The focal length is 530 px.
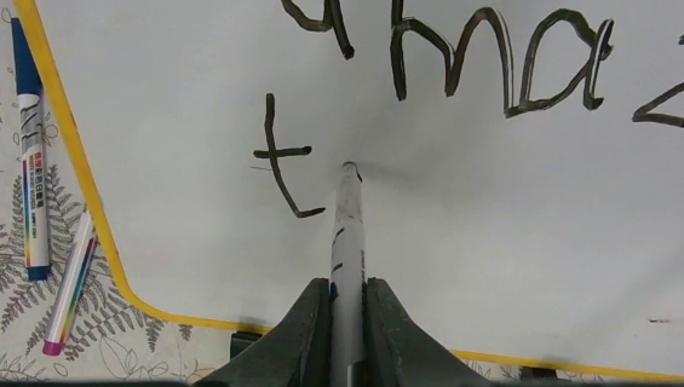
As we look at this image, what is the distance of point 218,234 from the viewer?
21.0 cm

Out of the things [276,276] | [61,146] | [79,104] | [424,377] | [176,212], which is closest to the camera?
[424,377]

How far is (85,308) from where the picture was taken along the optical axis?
0.917ft

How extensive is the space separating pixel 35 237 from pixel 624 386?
0.301 metres

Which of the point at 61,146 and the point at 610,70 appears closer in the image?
the point at 610,70

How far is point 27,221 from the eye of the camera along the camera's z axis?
0.275m

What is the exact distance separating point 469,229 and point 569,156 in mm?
45

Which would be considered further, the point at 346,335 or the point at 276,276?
the point at 276,276

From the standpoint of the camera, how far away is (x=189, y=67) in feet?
0.527

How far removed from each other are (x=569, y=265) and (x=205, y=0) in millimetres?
162

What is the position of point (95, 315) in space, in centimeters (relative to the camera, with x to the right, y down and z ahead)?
(-13.3, 6.6, 27.9)

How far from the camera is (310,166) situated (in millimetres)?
182

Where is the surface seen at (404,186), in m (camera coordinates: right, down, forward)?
(0.022, -0.002, 0.185)

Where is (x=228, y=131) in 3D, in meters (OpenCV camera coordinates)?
(-0.038, -0.020, 0.175)

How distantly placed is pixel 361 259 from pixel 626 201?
0.101m

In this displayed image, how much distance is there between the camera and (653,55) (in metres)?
0.145

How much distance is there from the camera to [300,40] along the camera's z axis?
0.152 m

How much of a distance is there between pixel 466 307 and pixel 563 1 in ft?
0.445

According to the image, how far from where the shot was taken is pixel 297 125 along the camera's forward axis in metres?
0.172

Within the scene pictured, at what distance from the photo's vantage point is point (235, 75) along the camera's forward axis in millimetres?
161

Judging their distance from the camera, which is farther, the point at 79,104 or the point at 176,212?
the point at 176,212

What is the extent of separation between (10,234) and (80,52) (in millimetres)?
173

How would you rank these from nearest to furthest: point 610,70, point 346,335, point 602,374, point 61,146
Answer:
point 346,335
point 610,70
point 602,374
point 61,146
